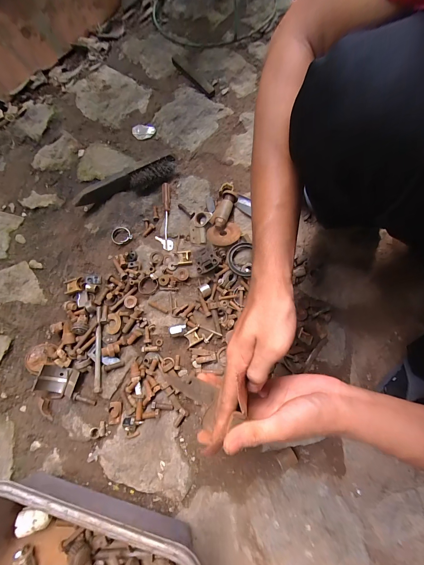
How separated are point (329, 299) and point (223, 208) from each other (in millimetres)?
289

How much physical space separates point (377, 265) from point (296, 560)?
53.7 centimetres

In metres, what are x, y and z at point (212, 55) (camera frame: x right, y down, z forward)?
(0.001, -0.571, 0.642)

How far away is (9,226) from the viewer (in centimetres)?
53.0

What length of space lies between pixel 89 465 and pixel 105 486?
45mm

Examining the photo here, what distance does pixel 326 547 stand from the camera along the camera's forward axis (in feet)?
1.309

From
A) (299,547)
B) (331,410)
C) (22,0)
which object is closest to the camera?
(331,410)

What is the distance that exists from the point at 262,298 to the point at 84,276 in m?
0.422

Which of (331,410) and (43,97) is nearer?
(331,410)

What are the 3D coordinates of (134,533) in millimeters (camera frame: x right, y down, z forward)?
(-99, 318, 325)

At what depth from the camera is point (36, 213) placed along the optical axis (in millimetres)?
555

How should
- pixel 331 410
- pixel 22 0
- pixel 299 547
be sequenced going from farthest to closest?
pixel 22 0 → pixel 299 547 → pixel 331 410

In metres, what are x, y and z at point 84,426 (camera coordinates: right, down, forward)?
(-0.229, 0.258, 0.460)

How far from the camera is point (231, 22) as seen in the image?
2.233 ft

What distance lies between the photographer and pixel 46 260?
20.89 inches

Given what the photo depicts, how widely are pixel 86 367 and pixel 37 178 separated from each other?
1.429 feet

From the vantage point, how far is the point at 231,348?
0.789 feet

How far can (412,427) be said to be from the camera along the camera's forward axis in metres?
0.234

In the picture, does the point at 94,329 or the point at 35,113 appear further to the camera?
the point at 35,113

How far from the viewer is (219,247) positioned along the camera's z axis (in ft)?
1.733

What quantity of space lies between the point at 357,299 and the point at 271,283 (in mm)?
370

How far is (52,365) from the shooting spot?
473 mm
